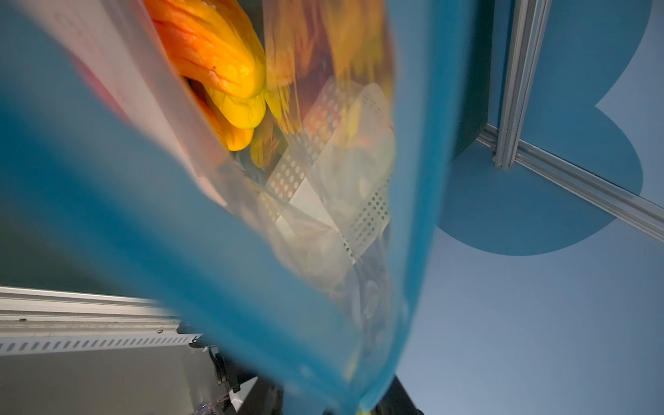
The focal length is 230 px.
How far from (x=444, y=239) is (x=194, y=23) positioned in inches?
24.31

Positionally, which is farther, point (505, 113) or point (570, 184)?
point (570, 184)

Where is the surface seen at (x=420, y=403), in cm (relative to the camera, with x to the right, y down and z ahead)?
(22.1, 39.5, 55.0)

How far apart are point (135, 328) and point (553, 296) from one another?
0.81m

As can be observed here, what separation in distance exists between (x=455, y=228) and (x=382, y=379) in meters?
0.59

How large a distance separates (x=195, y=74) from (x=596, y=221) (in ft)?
2.30

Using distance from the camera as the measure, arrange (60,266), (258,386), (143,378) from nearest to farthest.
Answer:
(258,386), (60,266), (143,378)

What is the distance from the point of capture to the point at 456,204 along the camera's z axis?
1.964 feet

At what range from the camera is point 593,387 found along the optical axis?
0.42 m

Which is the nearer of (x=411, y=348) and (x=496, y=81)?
(x=496, y=81)

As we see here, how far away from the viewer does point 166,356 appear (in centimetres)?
52.4

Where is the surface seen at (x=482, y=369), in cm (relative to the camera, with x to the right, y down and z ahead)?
(33.7, 29.3, 50.4)

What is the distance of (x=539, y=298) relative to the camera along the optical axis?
0.48 meters

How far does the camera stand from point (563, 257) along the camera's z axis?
476 mm

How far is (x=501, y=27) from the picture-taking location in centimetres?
38.1

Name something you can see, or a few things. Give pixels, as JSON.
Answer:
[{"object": "zipper", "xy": [107, 180]}]

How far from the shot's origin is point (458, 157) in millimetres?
619

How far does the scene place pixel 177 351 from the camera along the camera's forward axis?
0.53 meters
